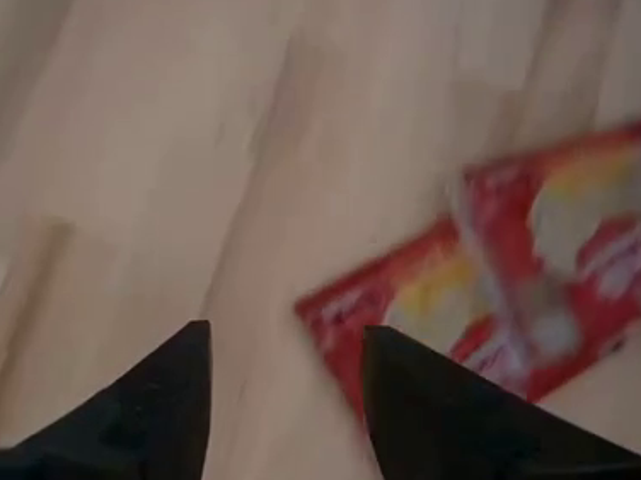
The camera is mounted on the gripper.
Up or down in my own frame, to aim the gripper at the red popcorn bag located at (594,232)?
In the tool frame, pointing straight at the red popcorn bag located at (594,232) requires the gripper to move down.
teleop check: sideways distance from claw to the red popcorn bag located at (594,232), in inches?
Centering the tool tip on the red popcorn bag located at (594,232) calls for a sideways translation of 7.1in right.
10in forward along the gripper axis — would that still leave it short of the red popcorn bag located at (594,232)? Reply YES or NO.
NO
